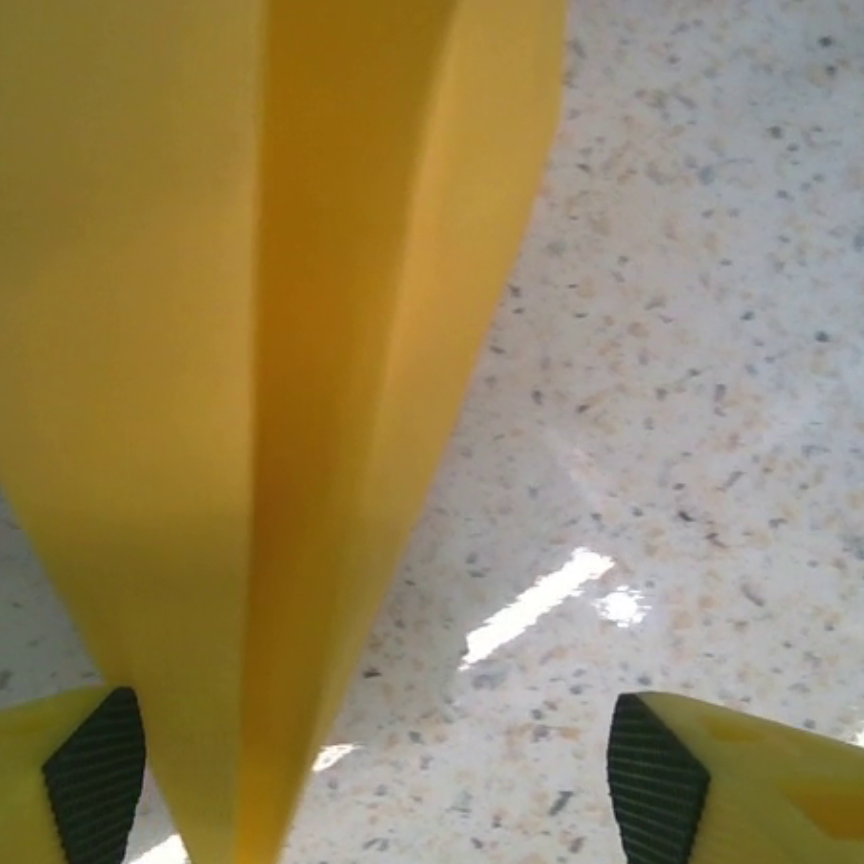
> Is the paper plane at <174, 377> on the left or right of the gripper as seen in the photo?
Left
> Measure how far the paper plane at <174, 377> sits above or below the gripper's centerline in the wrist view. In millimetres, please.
Up 36 millimetres
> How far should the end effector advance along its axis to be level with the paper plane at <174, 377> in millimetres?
25 millimetres
